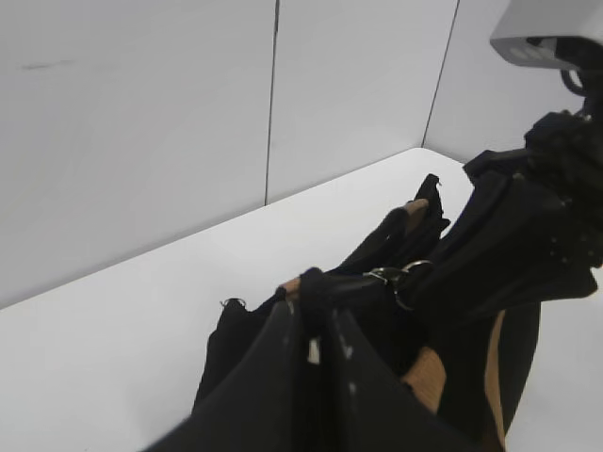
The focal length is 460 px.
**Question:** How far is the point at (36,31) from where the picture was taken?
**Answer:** About 39 centimeters from the camera.

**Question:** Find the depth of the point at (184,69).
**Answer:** The point at (184,69) sits about 49 centimeters away.

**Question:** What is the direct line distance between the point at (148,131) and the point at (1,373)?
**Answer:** 26 centimeters

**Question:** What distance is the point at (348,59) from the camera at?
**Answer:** Estimated at 65 centimeters.

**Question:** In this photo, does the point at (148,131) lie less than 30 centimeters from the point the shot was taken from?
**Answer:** No.

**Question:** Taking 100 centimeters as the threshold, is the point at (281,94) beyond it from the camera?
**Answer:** No.

